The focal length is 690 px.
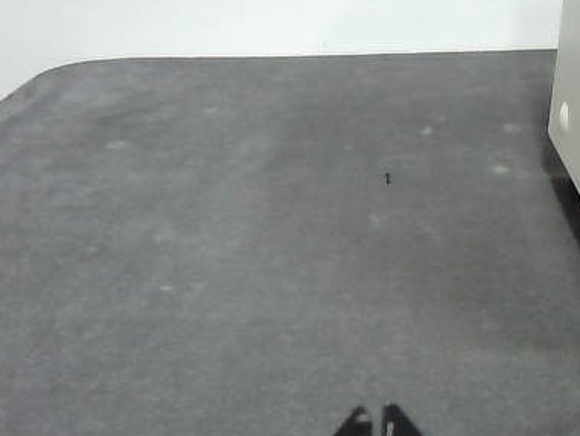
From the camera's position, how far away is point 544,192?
0.422 m

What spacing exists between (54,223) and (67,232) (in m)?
0.017

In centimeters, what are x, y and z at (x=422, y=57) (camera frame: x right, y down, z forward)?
(13.1, -15.9, 68.6)

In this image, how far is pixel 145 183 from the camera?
1.596 feet

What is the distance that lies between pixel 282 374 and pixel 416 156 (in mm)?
235

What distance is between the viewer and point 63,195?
48.1cm

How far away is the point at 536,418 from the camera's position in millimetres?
263

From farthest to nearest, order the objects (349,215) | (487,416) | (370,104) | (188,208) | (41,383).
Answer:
(370,104) → (188,208) → (349,215) → (41,383) → (487,416)

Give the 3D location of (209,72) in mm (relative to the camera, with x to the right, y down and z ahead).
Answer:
(-76, -139, 693)

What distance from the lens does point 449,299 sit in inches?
13.29

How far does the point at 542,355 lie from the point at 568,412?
0.112 feet

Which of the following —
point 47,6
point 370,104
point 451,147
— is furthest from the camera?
point 47,6

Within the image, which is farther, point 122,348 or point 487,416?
point 122,348

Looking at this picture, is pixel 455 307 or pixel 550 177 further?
pixel 550 177

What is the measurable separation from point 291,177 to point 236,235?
3.12 inches

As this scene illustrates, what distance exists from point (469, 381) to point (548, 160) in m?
0.229

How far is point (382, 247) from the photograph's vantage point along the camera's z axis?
38.6 centimetres

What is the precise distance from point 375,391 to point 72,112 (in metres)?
0.432

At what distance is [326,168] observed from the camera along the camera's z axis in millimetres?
483

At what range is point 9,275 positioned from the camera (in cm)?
40.1

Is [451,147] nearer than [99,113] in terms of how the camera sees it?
Yes

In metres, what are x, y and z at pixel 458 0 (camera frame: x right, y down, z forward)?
(0.162, -0.209, 0.665)

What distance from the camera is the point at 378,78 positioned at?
2.101ft
